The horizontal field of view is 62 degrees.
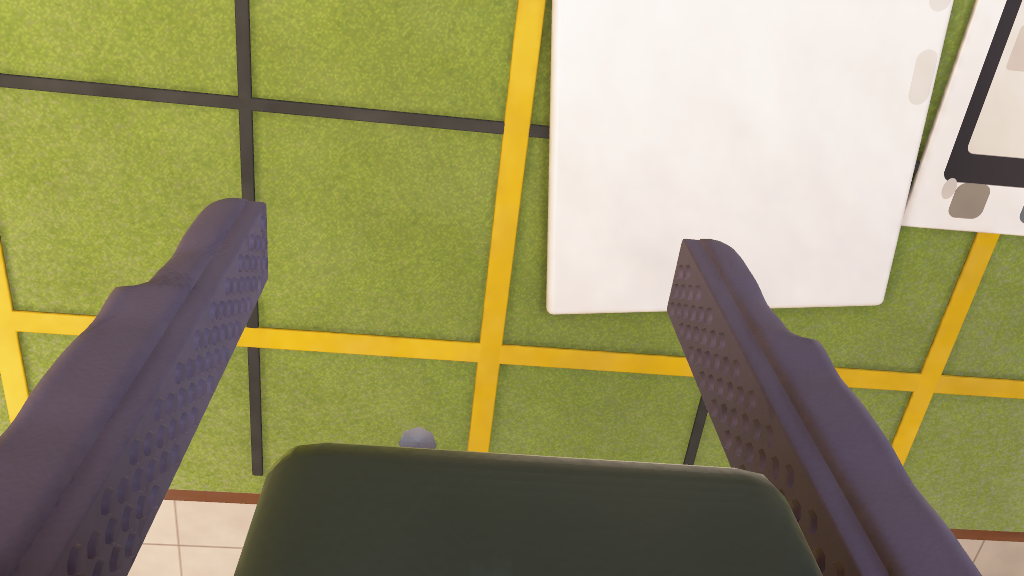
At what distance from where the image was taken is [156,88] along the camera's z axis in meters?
0.487

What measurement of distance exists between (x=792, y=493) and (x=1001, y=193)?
0.524m

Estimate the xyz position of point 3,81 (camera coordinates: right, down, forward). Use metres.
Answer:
(-0.289, -0.117, 0.480)

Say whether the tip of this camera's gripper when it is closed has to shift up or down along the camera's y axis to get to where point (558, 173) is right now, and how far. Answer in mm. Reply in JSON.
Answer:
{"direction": "up", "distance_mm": 64}

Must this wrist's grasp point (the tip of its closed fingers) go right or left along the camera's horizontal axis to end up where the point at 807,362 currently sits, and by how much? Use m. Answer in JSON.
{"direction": "right", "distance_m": 0.052}

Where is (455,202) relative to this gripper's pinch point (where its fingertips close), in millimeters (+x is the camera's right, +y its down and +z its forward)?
(-28, -48, 363)

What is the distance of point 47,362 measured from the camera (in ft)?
1.872

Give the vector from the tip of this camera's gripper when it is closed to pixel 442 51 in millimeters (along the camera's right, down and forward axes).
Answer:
(-33, -130, 319)

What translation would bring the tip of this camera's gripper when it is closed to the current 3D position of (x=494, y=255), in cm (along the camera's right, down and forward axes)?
(-0.4, -1.5, 37.9)

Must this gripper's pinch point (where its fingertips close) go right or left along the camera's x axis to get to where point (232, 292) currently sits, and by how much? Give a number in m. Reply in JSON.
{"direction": "left", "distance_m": 0.039}

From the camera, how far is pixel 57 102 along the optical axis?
489 millimetres

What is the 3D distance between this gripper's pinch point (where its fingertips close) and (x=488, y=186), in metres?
0.364

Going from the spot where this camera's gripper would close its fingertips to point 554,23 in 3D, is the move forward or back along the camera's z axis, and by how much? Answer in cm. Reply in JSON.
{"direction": "forward", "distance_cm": 30.7}

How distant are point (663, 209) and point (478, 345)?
0.155 m

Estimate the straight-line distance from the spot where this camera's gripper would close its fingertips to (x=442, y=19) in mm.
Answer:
345

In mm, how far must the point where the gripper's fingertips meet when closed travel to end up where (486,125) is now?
350

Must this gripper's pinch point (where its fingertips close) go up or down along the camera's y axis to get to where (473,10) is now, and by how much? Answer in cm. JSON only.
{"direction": "up", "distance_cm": 15.1}

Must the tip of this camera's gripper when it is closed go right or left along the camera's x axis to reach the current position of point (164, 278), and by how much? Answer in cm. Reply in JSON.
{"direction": "left", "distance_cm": 4.6}

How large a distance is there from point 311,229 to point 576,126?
17.9cm

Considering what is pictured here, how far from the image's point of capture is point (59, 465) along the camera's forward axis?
9.0 cm
